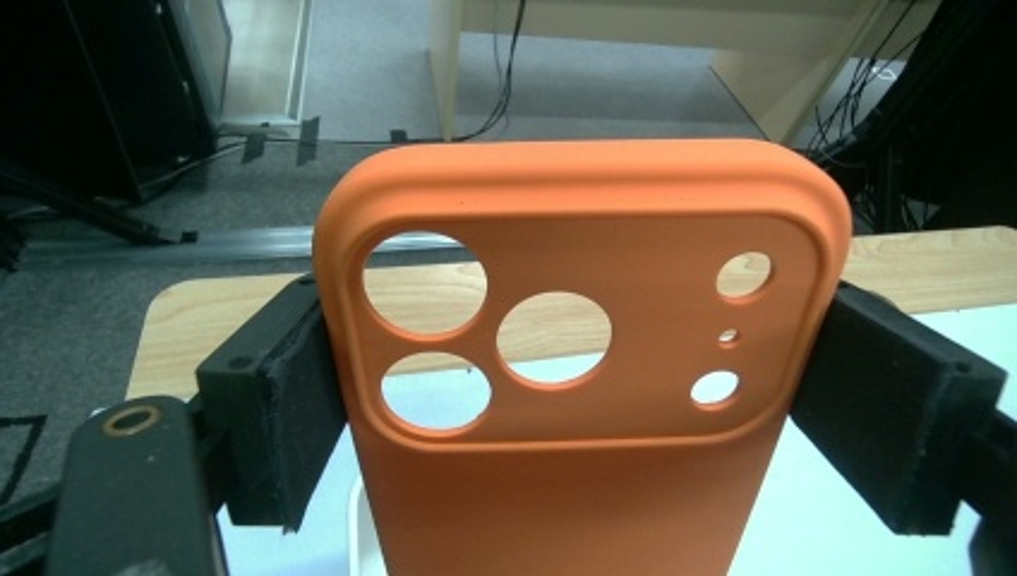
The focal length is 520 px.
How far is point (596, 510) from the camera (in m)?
0.09
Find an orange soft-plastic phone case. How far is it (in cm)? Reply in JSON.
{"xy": [598, 476], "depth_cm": 8.3}
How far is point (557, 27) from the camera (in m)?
1.37
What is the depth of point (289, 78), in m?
1.71
